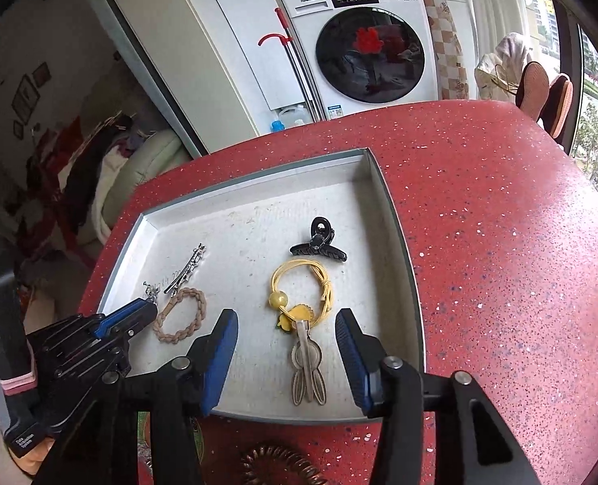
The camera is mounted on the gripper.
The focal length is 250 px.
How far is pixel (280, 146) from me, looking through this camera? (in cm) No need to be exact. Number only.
33
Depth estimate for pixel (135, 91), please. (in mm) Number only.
970
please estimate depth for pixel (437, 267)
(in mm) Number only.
161
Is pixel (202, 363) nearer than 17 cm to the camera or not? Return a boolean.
true
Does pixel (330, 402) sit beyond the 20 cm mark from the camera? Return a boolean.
false
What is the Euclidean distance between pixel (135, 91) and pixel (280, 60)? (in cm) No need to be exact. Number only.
81
